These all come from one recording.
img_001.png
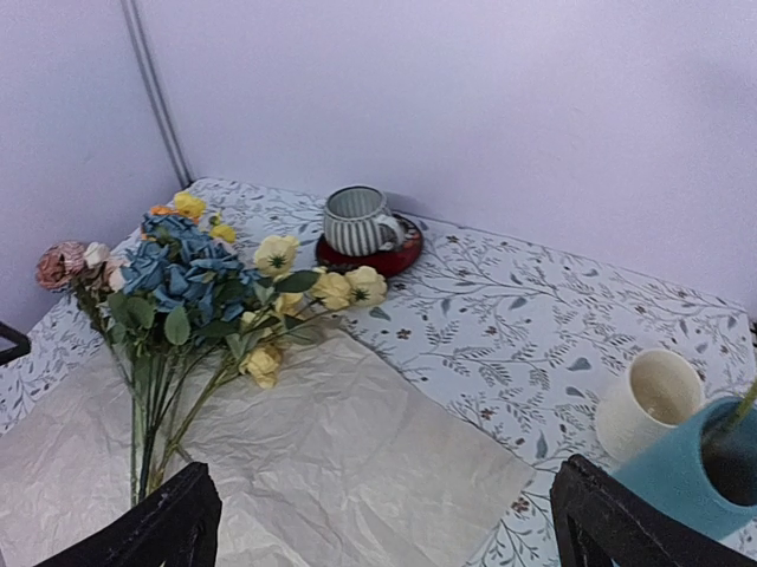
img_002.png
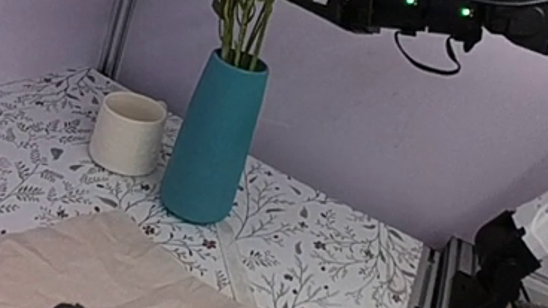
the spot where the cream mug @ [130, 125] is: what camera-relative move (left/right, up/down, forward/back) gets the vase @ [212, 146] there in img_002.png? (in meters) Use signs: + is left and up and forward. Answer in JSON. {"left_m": 0.117, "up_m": 0.019, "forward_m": 0.047}
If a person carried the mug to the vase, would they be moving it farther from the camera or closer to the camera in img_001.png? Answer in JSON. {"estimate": "closer"}
